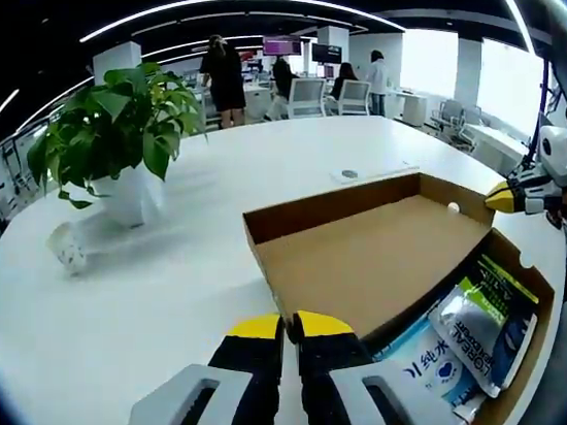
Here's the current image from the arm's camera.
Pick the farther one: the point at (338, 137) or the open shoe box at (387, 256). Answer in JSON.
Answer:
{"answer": "point at (338, 137)"}
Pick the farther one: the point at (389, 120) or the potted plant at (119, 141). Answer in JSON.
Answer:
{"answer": "point at (389, 120)"}
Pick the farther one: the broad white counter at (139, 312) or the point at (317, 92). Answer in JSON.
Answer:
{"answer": "point at (317, 92)"}
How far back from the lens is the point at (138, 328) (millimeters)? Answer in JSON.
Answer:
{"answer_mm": 207}
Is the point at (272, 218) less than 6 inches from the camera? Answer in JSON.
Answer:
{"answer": false}
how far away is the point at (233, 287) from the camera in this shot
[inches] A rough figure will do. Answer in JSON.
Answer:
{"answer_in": 11}
